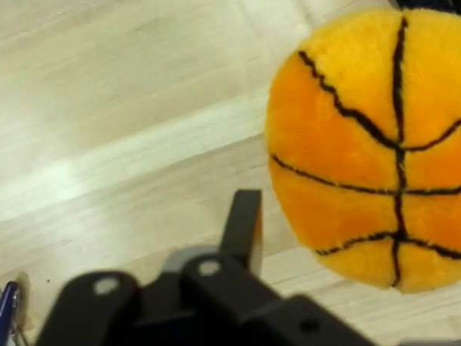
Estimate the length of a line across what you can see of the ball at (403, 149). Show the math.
Physical size ≈ 12.4 cm
Endpoints: (403, 11), (403, 291)
Size in the image = 291 − 11 = 280 px
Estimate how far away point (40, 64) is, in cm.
34.0
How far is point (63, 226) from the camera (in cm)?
36.7
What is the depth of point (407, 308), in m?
0.364
